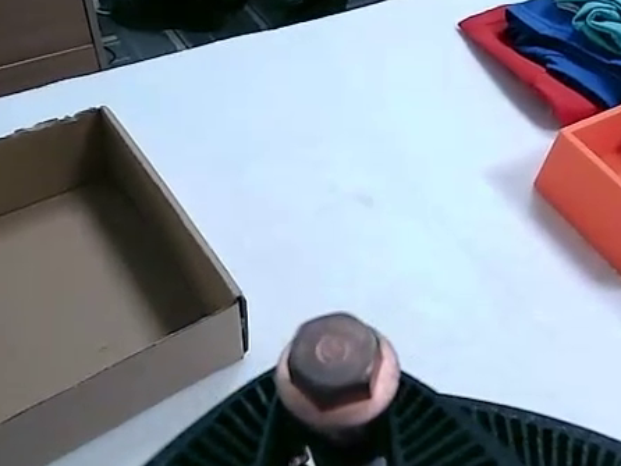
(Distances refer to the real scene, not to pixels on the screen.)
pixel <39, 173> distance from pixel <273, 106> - 0.160 metres
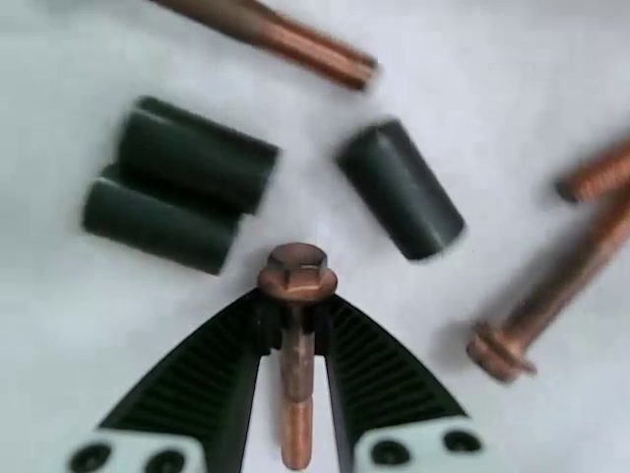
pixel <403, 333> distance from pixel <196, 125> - 0.083 metres
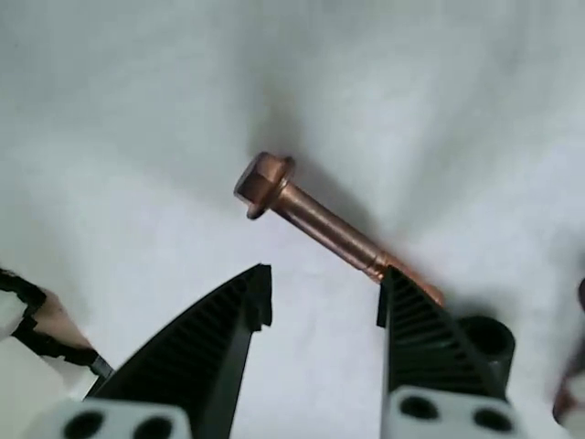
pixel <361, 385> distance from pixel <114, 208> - 0.117 metres
